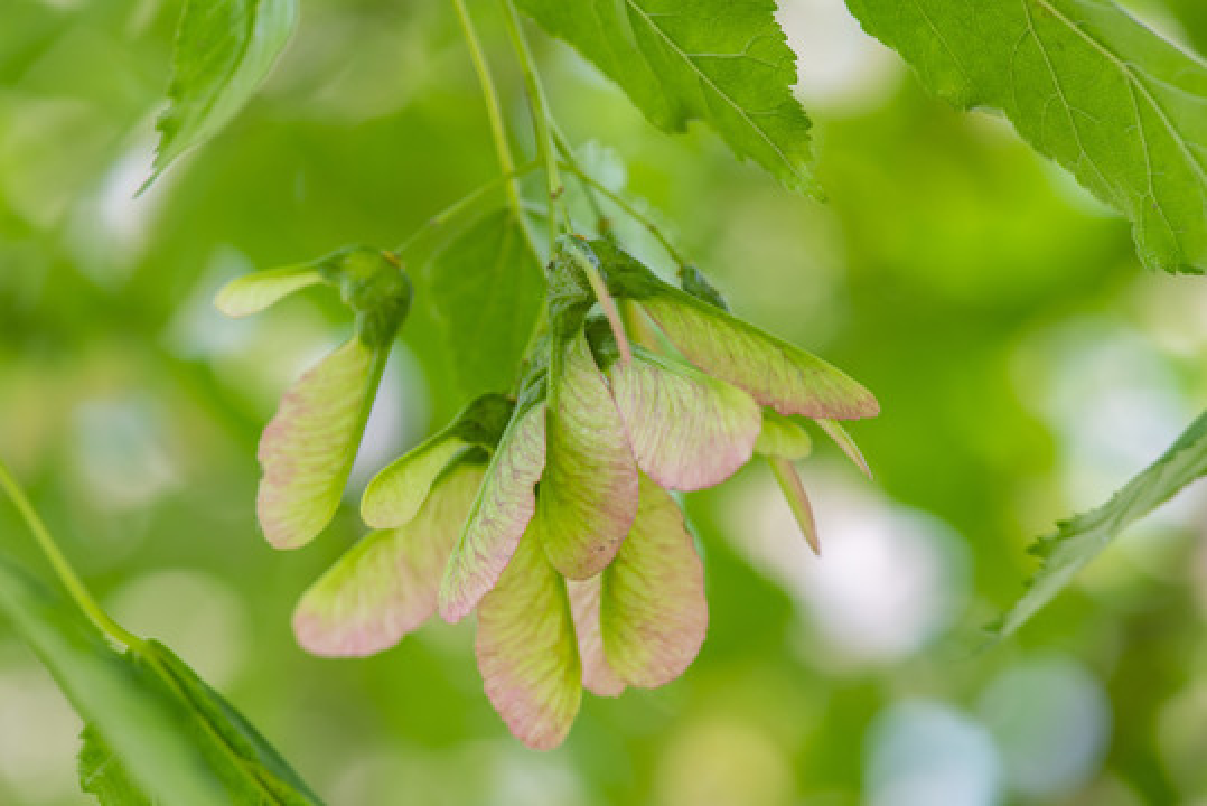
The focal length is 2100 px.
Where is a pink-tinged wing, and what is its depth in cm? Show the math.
Location: (583, 466)
Edges: (578, 332), (587, 576)
Size in the image = sqrt((587 - 578)^2 + (576 - 332)^2) = 244 px
Physical size: about 2.2 cm
Depth = focal length * physical size / size in the image = 2100 * 2.2 / 244 = 18.9 cm
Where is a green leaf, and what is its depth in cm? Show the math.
Location: (487, 301)
Edges: (484, 390), (493, 213)
Size in the image = sqrt((493 - 484)^2 + (390 - 213)^2) = 177 px
Physical size: about 2.2 cm
Depth = focal length * physical size / size in the image = 2100 * 2.2 / 177 = 26.1 cm
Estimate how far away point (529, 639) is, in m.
0.20
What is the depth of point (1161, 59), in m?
0.21
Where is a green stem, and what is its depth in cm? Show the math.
Location: (464, 204)
Edges: (395, 249), (536, 162)
Size in the image = sqrt((536 - 395)^2 + (249 - 162)^2) = 166 px
Physical size: about 1.9 cm
Depth = focal length * physical size / size in the image = 2100 * 1.9 / 166 = 24.0 cm
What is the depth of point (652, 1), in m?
0.22
